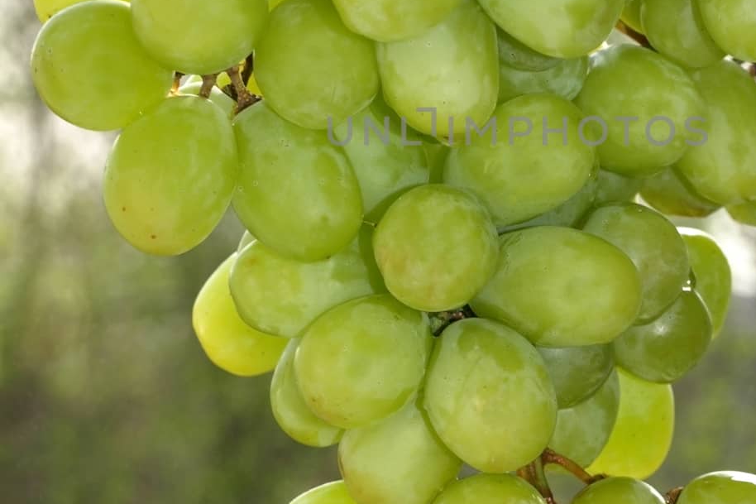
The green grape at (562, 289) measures 1.9 cm across.
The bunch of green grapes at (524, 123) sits 28.2 cm from the camera.
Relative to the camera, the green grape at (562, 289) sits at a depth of 27.8 cm.
